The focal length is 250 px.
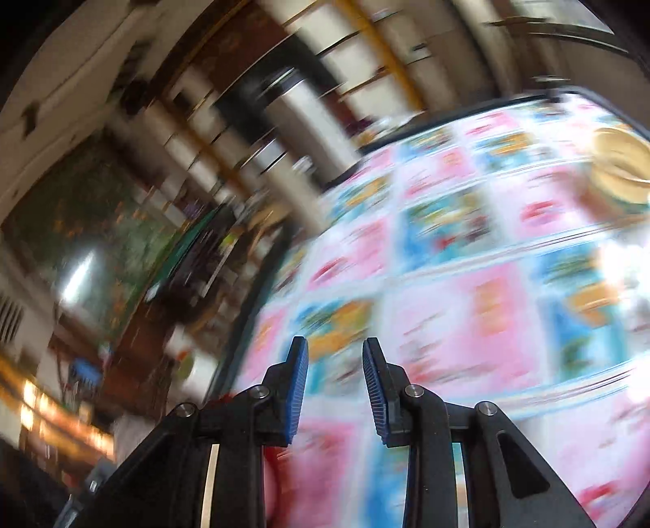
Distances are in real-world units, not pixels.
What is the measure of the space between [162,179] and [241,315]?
11.682 feet

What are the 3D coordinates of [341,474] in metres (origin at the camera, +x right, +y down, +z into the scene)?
(0.009, 0.168, 0.168)

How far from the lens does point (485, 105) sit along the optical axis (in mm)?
411

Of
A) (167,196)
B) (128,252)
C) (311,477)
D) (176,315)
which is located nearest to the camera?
(311,477)

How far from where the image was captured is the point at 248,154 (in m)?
2.513

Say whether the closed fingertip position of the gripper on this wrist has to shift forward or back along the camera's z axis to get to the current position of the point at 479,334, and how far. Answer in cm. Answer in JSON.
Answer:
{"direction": "forward", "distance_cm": 5.3}

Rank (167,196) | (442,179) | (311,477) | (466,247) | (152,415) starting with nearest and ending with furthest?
(311,477)
(466,247)
(442,179)
(152,415)
(167,196)

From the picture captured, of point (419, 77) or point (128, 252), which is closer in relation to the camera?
point (419, 77)

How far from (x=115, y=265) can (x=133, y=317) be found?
65.4cm

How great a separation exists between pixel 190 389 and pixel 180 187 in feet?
9.693

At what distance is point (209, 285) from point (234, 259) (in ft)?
1.470

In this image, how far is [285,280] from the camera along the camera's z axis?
41.7 centimetres

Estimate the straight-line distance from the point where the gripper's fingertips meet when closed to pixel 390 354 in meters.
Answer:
0.115

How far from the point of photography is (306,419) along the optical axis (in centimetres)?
22.7

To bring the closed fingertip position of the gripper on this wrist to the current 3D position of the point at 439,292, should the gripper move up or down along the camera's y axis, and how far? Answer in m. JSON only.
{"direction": "up", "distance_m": 0.024}

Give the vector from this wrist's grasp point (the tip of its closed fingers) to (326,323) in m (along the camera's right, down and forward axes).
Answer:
(-0.008, 0.017, 0.171)

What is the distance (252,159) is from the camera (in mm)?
358

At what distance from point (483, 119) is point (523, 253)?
15.84 inches

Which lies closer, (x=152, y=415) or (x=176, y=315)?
(x=152, y=415)

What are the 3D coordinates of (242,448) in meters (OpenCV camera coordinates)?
(-0.024, 0.046, 0.054)

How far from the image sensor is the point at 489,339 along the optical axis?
173 millimetres

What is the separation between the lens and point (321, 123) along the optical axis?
48.2 cm

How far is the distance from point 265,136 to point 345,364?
263.3cm

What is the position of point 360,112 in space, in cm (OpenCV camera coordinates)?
(27.5, -158.1, 197.4)

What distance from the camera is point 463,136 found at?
38.6 centimetres

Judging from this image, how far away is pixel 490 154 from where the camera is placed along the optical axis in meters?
0.308
